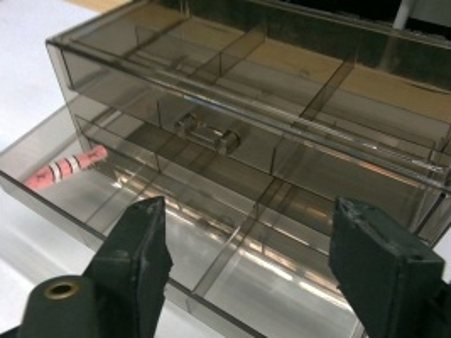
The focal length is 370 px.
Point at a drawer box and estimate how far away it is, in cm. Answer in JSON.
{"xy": [264, 107], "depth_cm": 17.2}
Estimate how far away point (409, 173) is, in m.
0.145
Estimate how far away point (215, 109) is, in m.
0.178
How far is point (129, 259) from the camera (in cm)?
7.0
